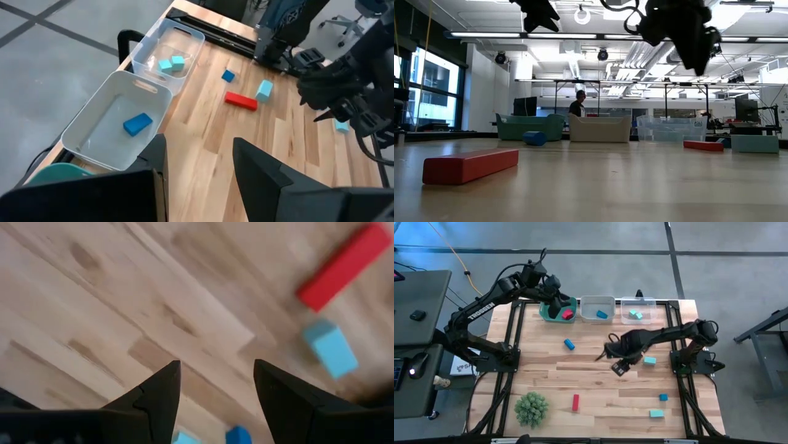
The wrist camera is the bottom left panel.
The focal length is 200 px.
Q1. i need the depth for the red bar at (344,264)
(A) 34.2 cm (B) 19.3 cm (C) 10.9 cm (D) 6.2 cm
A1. B

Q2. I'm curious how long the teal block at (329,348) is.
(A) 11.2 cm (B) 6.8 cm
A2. B

